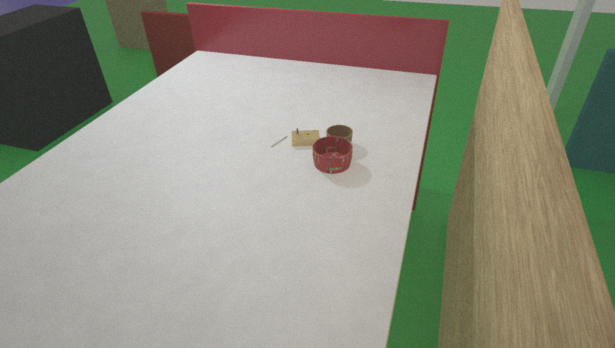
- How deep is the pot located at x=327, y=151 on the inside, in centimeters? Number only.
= 5
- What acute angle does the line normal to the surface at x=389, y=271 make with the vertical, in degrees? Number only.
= 0
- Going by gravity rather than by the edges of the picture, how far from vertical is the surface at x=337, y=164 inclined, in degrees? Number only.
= 3
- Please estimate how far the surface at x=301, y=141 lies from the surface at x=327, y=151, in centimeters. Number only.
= 9
